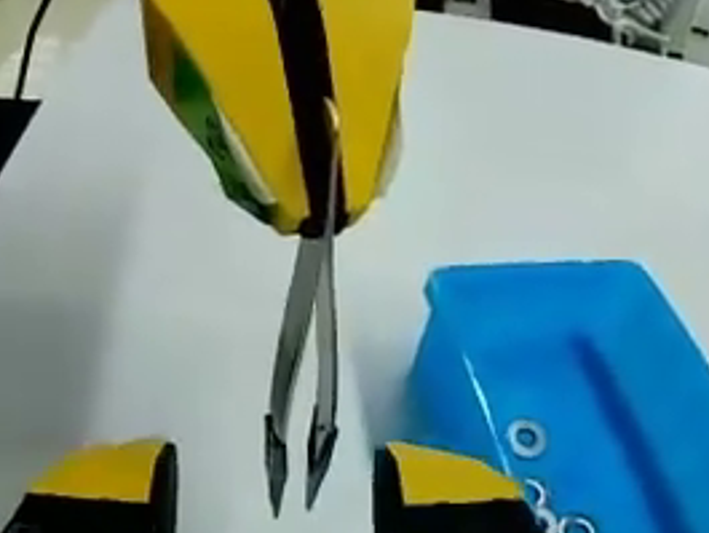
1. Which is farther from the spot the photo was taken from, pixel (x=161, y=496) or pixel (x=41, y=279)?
pixel (x=41, y=279)
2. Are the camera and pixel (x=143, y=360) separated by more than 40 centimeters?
no
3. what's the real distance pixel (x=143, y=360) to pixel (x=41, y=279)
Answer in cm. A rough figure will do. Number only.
7
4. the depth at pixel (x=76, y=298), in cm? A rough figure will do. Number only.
25
